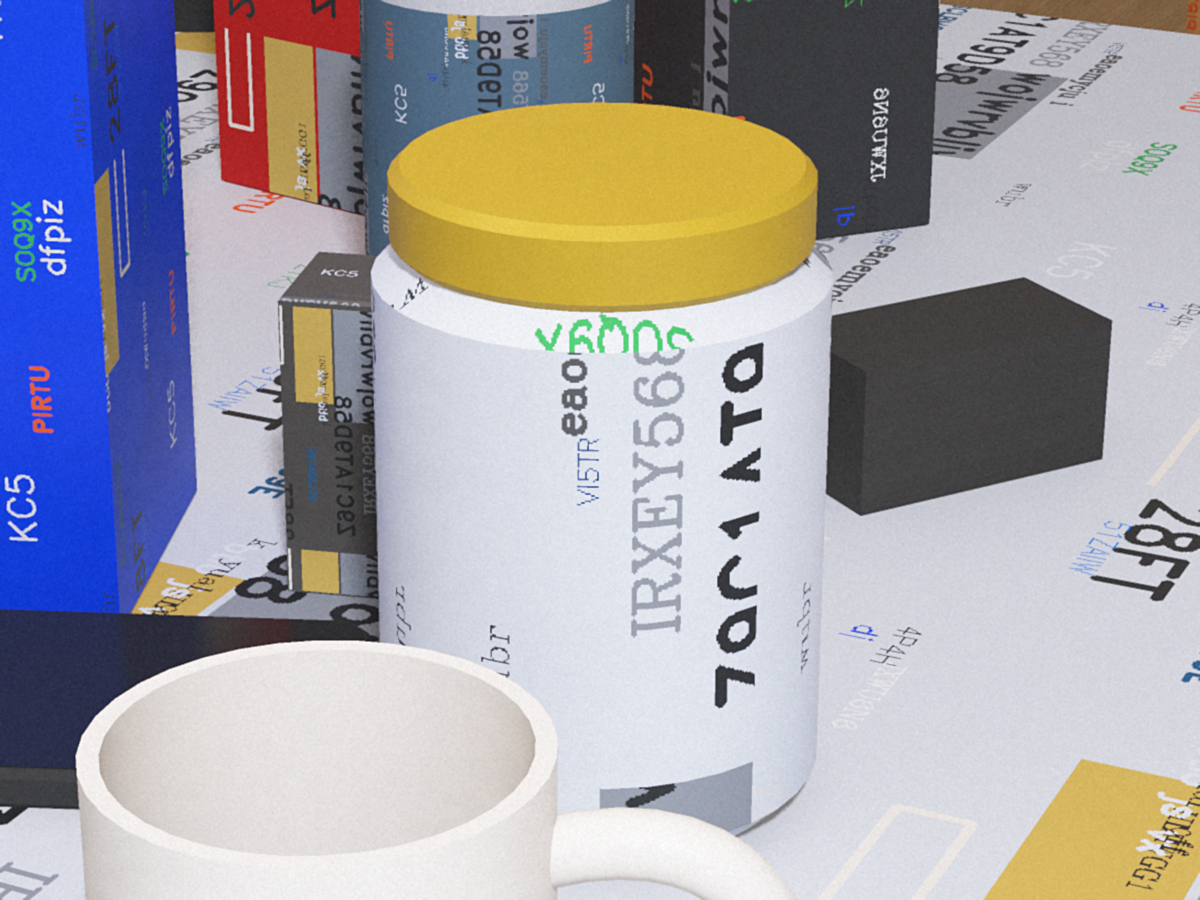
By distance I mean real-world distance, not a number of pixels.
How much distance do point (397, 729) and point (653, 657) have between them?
8.0cm

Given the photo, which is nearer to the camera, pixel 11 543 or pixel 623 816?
pixel 623 816

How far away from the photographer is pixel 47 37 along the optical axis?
59.5 centimetres

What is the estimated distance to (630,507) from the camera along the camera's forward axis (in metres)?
0.53

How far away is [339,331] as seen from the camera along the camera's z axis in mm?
636

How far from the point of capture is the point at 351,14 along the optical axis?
0.87m

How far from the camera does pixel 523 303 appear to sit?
1.702 feet

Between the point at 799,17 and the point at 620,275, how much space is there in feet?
1.13

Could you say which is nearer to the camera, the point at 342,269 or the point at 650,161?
the point at 650,161

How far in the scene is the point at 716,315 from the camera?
522 mm

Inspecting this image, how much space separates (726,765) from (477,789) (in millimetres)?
97

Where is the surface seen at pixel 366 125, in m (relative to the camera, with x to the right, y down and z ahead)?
(-0.055, -0.076, 0.748)

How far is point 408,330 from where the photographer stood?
1.744 feet

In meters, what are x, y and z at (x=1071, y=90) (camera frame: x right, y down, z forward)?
(0.150, -0.114, 1.008)

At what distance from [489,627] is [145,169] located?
0.16 m

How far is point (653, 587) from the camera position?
0.53 m

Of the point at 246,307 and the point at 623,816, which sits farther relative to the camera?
the point at 246,307
